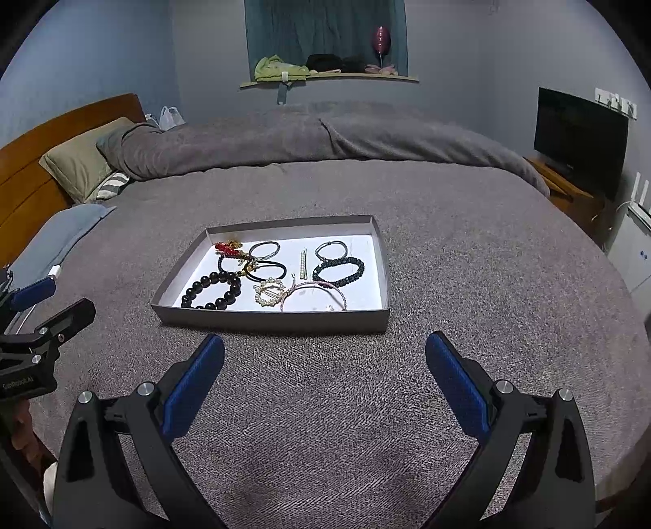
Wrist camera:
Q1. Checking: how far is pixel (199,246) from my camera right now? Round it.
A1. 39 cm

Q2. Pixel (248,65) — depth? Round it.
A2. 164 cm

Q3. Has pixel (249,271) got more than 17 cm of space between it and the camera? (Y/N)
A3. Y

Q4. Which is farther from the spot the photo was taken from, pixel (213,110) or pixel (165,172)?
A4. pixel (213,110)

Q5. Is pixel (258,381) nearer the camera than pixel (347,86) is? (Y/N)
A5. Y

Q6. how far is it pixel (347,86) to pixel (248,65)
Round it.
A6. 93 cm

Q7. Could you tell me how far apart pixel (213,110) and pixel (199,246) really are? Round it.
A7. 226 cm

